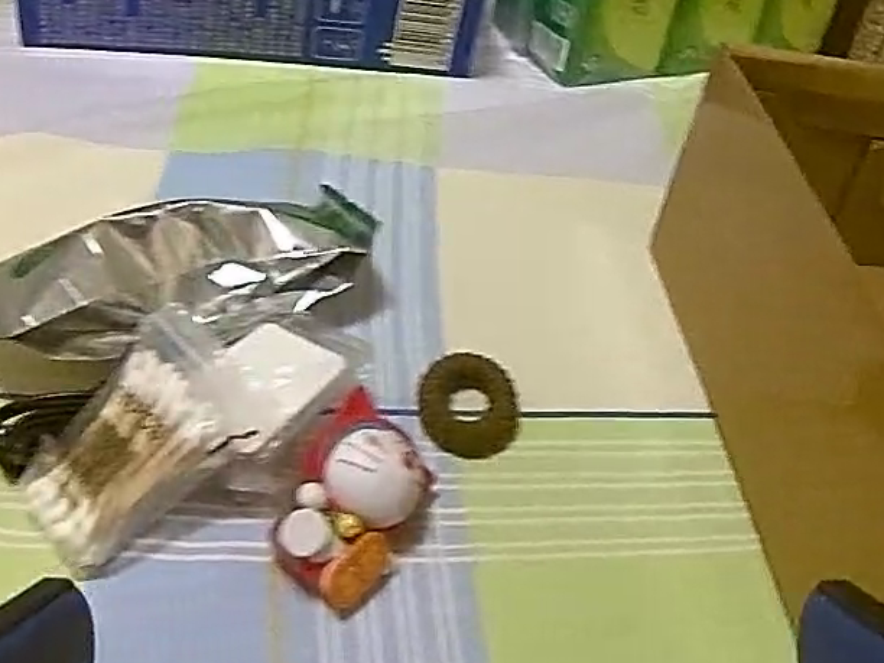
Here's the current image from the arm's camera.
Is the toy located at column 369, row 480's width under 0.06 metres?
yep

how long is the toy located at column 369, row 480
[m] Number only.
0.066

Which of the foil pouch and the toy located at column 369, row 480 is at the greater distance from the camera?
foil pouch

